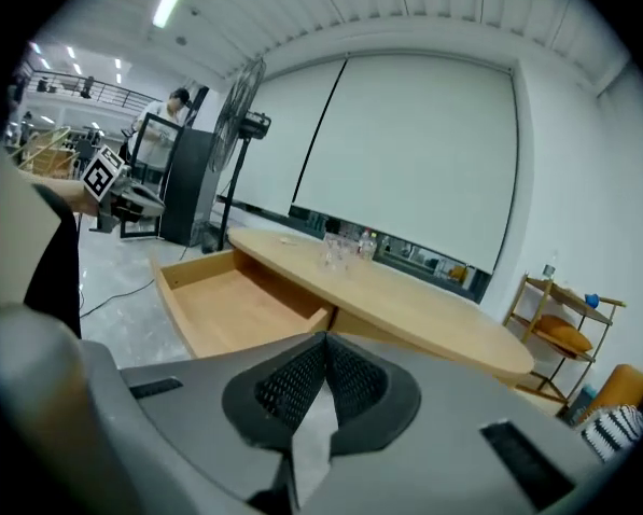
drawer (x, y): 223,300
